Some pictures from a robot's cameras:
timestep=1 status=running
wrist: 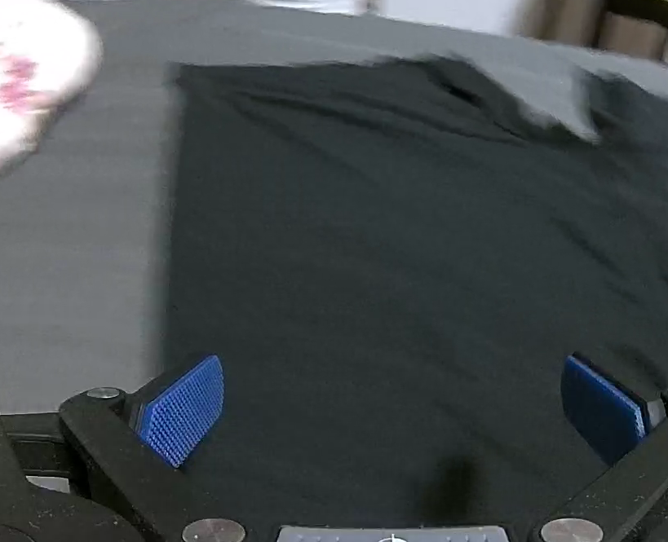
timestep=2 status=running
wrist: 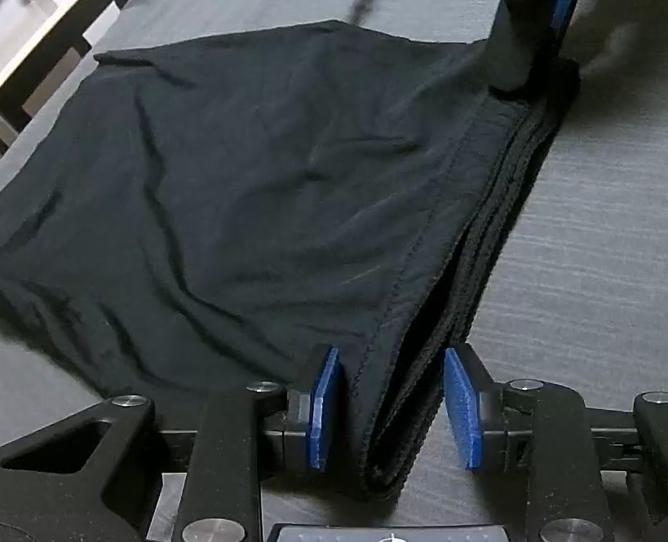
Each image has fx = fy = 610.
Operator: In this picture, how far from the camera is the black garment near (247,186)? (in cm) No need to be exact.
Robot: 28cm
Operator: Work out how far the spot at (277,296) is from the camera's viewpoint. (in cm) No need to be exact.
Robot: 24cm
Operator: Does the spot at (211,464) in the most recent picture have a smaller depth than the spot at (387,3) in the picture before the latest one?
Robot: yes
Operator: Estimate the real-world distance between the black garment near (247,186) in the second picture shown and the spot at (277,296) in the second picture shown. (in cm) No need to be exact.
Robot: 7cm
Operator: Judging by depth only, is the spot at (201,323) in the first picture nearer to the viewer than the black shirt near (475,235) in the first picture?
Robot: yes
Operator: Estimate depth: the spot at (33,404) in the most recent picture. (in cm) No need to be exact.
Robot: 29cm
